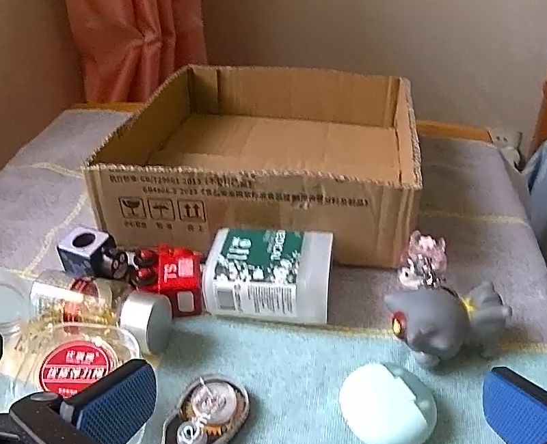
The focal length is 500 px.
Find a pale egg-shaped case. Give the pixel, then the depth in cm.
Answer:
(386,408), 26.7 cm

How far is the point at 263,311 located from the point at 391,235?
10.8cm

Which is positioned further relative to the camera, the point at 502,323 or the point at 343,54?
the point at 343,54

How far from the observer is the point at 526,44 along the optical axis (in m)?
0.93

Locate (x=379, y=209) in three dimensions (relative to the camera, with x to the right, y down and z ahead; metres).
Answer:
(0.074, -0.009, 0.353)

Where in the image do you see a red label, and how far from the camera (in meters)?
(75, 367), 0.270 meters

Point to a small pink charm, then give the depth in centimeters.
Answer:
(423,259), 33.5 centimeters

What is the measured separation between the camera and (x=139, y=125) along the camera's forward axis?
464mm

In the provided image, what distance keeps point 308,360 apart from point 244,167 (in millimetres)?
223

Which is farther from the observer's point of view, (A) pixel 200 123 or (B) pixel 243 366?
(A) pixel 200 123

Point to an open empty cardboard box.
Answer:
[264,190]

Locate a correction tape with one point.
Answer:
[201, 419]

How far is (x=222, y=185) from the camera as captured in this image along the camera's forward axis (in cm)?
36.3

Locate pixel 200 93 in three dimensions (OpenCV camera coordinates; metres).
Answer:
(-0.087, -0.151, 0.583)

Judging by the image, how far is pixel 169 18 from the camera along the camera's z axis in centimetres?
85.9

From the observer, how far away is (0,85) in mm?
742

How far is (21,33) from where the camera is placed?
756mm

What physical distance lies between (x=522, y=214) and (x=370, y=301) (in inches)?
8.04

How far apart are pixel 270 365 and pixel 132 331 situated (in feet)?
0.30

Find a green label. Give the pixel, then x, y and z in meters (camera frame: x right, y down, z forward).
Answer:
(269, 275), at (-0.003, 0.035, 0.329)

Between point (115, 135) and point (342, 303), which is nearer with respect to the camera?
point (342, 303)

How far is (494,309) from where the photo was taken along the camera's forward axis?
0.30 metres

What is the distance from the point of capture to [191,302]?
350 millimetres
